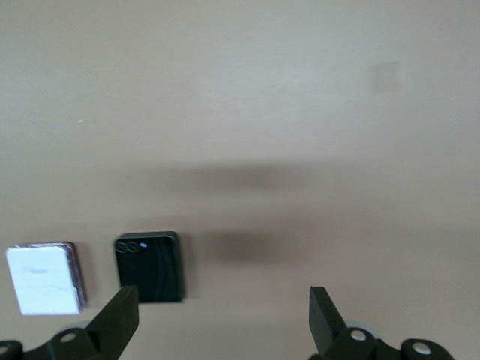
In gripper-forward terms, how far away is the black phone near 148,265 from the tips? about 0.159 m
State the lateral offset of the black phone near 148,265 with respect to the gripper tips. left: 0.096 m
How far forward is the lilac phone near 46,280, measured from the fingertips along where the gripper points? about 0.164 m
